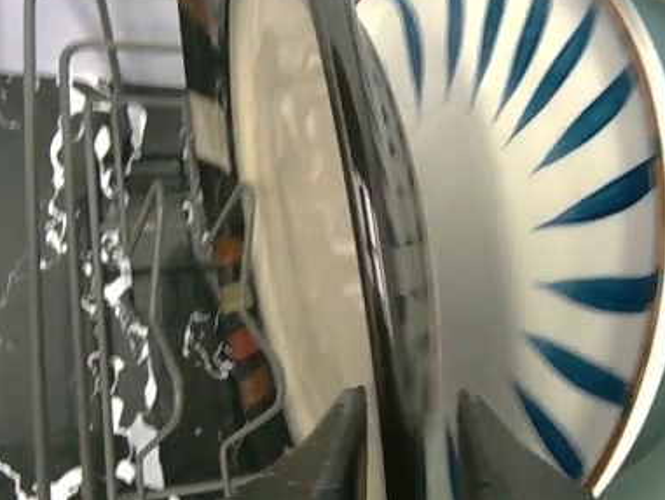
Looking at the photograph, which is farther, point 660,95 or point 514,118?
point 514,118

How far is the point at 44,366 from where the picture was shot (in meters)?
0.287

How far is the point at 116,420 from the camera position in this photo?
28.3cm

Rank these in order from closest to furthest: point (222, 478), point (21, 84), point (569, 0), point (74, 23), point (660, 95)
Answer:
point (660, 95) < point (569, 0) < point (222, 478) < point (74, 23) < point (21, 84)

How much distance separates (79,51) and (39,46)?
0.62 inches

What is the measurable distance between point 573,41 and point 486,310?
7.3 cm

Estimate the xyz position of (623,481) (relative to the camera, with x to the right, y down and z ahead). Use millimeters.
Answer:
(73, 58, 159)

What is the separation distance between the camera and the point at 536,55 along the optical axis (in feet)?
0.588

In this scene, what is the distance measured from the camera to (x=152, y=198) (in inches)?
12.96

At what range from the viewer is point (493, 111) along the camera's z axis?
0.635 ft

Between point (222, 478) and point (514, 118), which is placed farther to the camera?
point (222, 478)

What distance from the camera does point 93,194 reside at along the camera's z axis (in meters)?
0.322

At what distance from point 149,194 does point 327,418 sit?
225 millimetres

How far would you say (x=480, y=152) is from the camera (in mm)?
197

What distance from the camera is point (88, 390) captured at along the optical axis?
0.286 metres

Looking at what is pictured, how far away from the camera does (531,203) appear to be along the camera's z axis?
17.6 centimetres

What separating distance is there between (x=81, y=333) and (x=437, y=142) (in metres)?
0.172

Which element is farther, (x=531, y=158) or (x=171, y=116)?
(x=171, y=116)

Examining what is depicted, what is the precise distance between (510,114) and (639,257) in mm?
61

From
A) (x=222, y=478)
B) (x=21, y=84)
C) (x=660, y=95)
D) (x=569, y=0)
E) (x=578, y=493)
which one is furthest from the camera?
(x=21, y=84)

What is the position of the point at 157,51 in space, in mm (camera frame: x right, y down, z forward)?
(-77, -89, 331)

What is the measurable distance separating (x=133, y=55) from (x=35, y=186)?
0.242ft

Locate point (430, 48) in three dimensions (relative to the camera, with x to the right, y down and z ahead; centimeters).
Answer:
(3.2, -6.4, 22.3)
